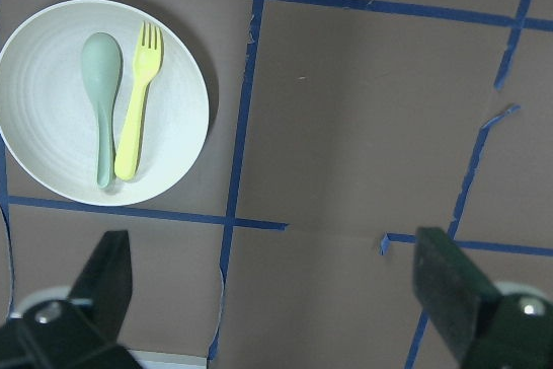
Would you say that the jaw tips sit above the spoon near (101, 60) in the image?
no
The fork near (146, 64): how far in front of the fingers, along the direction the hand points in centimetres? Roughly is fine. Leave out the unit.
29
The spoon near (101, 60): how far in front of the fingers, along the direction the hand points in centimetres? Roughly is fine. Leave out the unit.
29
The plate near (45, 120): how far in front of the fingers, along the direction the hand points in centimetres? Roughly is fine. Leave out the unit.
30
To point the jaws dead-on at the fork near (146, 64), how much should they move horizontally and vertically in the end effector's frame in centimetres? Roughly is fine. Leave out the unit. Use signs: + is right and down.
[-10, -4]
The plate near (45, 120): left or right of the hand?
left
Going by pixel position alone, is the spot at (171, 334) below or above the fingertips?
below
